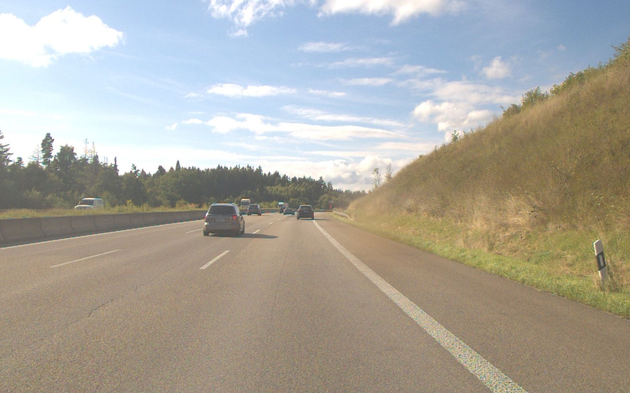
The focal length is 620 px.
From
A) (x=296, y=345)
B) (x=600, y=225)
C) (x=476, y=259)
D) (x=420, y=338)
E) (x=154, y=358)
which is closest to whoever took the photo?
(x=154, y=358)

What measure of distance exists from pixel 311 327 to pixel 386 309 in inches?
73.2

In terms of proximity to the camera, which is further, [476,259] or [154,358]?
[476,259]

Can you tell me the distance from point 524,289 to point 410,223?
2977 centimetres

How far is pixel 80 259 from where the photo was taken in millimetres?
16477

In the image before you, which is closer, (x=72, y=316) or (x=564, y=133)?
(x=72, y=316)

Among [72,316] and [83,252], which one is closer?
[72,316]

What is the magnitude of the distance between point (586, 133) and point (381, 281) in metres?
22.2

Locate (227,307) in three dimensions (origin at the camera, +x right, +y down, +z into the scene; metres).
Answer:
(-1.31, 1.59, 9.21)

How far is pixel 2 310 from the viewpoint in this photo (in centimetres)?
854

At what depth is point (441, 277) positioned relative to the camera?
13443 mm

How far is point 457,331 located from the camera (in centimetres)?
762

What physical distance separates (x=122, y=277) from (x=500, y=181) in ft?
76.3

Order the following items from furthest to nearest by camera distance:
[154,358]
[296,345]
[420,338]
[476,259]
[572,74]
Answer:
1. [572,74]
2. [476,259]
3. [420,338]
4. [296,345]
5. [154,358]

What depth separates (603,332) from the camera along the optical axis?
7799 mm

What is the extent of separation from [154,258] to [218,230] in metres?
10.6

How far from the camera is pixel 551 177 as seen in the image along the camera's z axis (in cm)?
2235

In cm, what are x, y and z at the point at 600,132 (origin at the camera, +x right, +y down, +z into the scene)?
(1263, -271, 2760)

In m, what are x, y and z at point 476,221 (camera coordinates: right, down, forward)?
(7.49, 1.09, 28.80)

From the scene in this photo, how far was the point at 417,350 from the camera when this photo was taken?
21.6 ft

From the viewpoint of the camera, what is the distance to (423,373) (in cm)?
577

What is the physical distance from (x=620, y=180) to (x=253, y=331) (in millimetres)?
15478

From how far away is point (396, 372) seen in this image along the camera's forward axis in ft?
18.7
